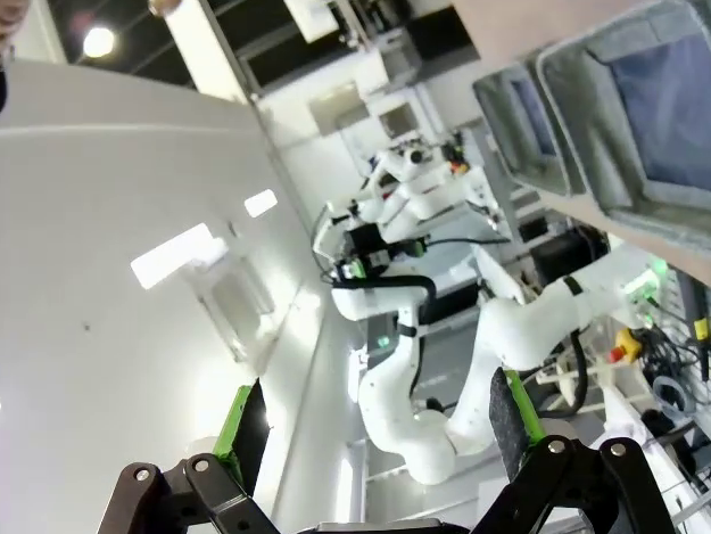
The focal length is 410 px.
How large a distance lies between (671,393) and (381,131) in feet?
17.491

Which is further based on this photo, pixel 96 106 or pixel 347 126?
pixel 347 126

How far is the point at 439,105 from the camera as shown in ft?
17.700

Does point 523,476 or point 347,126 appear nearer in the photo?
point 523,476

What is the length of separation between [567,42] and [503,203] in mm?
1767

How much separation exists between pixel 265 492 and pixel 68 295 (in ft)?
5.145

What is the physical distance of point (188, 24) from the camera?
4.849 m

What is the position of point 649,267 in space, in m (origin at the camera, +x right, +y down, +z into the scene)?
(0.613, -0.004, 0.719)

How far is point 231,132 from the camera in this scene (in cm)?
444.5

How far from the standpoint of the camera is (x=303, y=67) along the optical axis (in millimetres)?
5525

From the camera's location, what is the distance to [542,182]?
694 millimetres

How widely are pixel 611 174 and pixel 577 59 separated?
0.150m

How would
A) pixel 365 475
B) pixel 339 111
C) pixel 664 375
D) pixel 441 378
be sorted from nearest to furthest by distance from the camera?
pixel 664 375 < pixel 365 475 < pixel 441 378 < pixel 339 111

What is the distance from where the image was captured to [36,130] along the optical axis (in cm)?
159.9

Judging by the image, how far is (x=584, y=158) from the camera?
45.1 centimetres

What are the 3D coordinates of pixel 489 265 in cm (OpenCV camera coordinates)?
(82.1, -0.9, 246.6)

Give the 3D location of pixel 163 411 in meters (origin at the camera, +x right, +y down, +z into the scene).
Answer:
(-0.955, 0.713, 1.834)

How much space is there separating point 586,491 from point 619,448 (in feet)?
0.047

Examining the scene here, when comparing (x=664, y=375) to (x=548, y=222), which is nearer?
(x=664, y=375)

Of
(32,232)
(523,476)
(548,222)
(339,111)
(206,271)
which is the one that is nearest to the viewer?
(523,476)

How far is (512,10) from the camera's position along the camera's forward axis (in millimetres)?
564

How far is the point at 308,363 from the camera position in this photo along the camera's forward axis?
3678 millimetres

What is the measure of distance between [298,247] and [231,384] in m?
2.679
